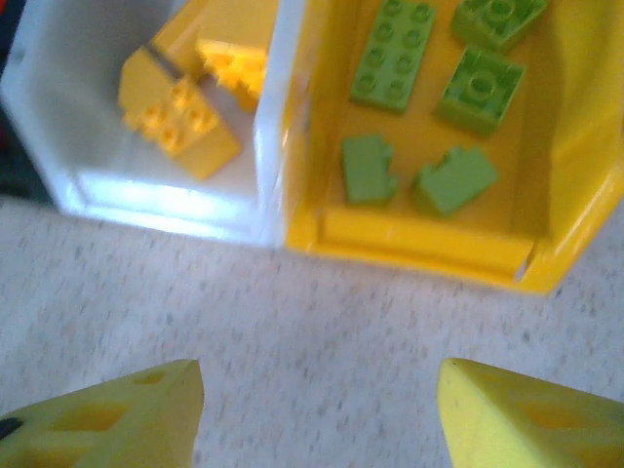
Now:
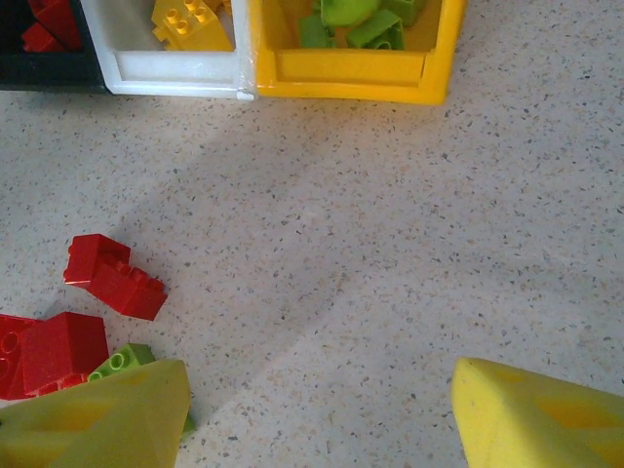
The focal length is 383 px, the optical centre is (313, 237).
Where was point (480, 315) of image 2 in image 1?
out of view
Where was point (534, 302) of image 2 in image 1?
out of view
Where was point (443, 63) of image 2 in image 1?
[559, 262]
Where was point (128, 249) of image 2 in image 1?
hidden
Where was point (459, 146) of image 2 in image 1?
[547, 326]
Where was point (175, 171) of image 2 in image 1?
[169, 319]
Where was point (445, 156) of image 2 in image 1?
[527, 337]
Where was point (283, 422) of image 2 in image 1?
out of view
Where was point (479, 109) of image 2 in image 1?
[570, 271]
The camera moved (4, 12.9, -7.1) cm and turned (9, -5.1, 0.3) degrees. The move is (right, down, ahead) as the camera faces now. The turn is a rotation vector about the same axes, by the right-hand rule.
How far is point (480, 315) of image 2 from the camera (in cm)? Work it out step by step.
In image 1: out of view, so can't triangulate
Estimated depth ≈ 20.8 cm
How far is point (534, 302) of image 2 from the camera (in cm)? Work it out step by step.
In image 1: out of view, so can't triangulate
Estimated depth ≈ 20.4 cm
